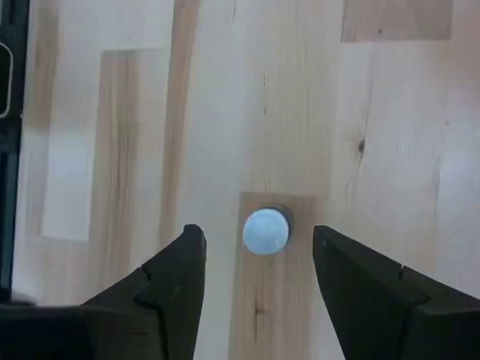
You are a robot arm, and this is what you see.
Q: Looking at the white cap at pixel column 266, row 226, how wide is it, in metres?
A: 0.017
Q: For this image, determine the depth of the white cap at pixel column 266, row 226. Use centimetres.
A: 12.2
